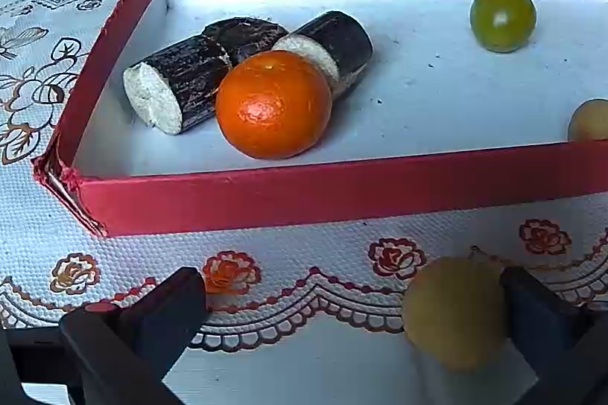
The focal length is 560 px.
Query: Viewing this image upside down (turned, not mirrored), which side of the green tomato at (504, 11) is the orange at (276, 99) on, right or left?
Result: right
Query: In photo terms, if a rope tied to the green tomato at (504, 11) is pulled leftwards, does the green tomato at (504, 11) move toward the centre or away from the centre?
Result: toward the centre
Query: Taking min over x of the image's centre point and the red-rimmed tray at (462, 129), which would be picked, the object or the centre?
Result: the centre
